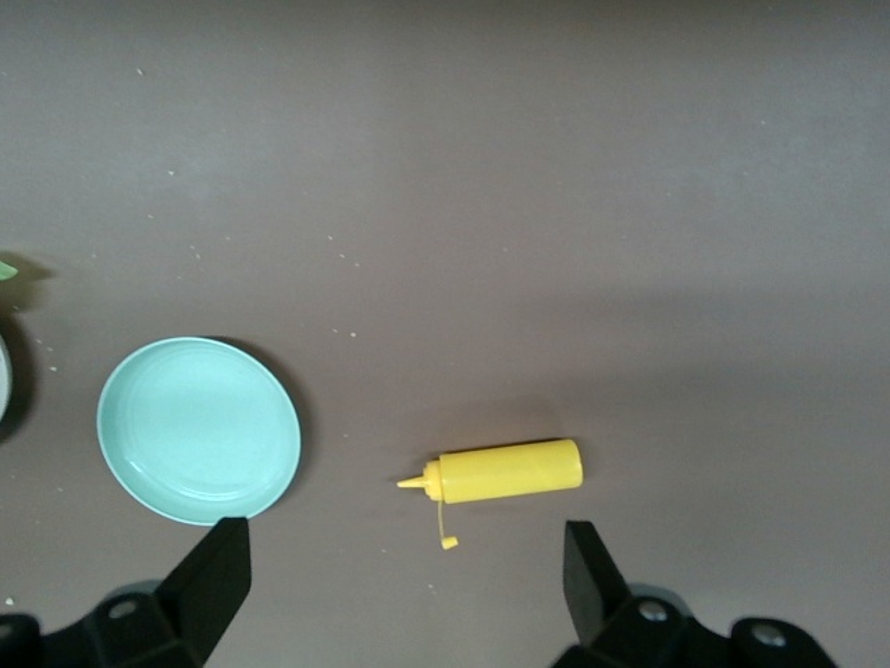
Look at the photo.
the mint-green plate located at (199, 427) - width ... 20cm
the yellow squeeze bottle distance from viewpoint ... 52cm
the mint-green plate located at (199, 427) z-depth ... 55cm
